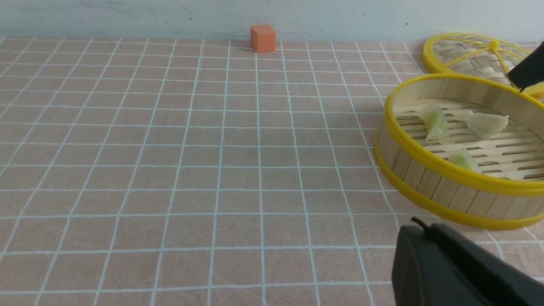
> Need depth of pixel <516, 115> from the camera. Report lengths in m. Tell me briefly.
Looks like 0.519 meters.
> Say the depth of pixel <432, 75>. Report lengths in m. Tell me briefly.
Around 0.533 meters.
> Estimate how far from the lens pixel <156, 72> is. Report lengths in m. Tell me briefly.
0.618 meters.
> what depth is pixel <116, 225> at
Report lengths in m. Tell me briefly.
Around 0.386 meters.
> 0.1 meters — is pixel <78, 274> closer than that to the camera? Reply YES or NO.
NO
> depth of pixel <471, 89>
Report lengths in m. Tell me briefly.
It's 0.541 meters away.
